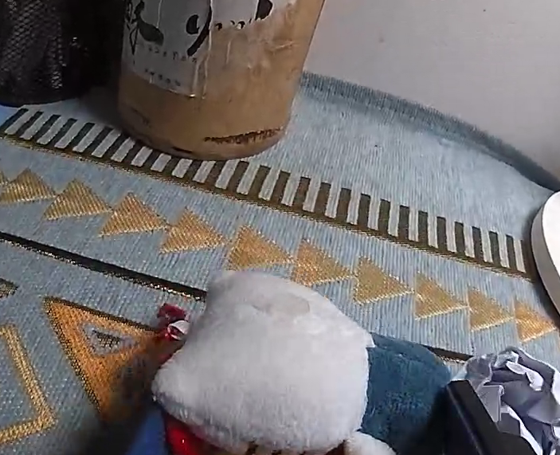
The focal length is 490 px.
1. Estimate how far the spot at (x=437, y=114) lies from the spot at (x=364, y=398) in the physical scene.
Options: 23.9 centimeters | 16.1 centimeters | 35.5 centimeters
23.9 centimeters
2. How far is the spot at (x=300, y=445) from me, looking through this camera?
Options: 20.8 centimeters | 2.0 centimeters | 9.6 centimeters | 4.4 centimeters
9.6 centimeters
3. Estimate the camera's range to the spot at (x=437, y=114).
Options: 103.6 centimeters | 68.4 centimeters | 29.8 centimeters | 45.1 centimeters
29.8 centimeters
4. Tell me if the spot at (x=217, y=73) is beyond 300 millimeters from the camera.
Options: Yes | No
No
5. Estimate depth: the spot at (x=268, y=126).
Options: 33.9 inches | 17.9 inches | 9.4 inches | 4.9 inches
9.4 inches
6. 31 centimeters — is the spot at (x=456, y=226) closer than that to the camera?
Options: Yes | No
Yes
